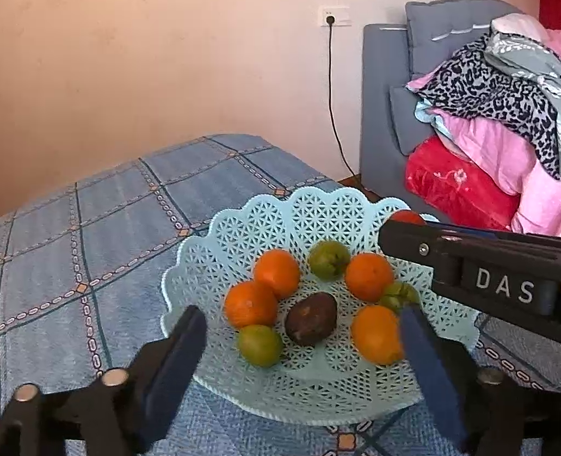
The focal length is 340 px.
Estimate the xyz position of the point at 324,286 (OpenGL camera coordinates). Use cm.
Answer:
(3.6, -4.8, -27.1)

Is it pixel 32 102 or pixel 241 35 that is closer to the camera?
pixel 32 102

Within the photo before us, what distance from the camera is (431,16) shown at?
1158 millimetres

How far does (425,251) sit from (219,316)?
15.7 centimetres

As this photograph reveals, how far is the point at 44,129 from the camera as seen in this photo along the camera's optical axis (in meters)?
0.877

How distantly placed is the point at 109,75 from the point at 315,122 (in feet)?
2.936

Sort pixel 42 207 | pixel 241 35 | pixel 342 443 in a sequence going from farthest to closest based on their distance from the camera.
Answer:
1. pixel 241 35
2. pixel 42 207
3. pixel 342 443

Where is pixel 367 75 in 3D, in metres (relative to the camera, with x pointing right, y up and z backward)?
(0.399, 0.714, -1.410)

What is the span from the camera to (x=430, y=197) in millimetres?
1327

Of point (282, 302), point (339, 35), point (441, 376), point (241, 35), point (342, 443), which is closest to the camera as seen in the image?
point (441, 376)

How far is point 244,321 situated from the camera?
218mm

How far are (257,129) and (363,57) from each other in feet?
2.043

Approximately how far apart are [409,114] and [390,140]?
17.1 cm

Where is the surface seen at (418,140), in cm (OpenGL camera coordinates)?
(61.1, 38.9, -136.2)

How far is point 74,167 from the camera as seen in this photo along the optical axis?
39.30 inches

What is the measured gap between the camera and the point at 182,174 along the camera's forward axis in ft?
1.492

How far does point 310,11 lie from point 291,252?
1250 mm

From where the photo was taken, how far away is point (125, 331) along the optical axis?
0.252 m

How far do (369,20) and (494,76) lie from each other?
62.6 centimetres

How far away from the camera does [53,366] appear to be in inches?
8.64

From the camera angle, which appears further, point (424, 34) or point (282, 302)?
point (424, 34)

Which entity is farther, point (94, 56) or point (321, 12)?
point (321, 12)

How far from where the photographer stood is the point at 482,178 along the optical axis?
43.99 inches
